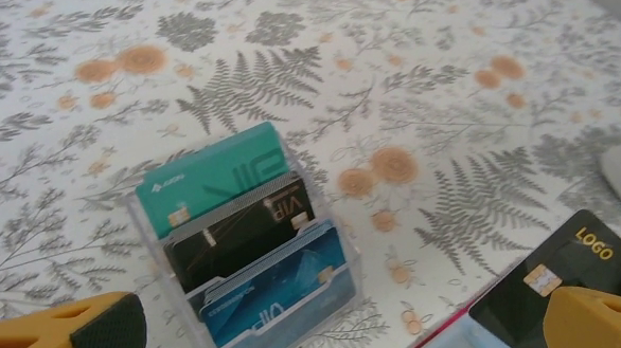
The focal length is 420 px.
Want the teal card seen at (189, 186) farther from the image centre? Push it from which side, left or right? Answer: right
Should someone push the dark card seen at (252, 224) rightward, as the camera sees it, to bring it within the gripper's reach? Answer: yes
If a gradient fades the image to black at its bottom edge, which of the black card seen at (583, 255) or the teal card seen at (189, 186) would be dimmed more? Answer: the black card
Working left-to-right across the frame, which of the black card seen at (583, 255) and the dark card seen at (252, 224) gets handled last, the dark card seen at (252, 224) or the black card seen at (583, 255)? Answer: the black card
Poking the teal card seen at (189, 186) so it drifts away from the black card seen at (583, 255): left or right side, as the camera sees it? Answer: right
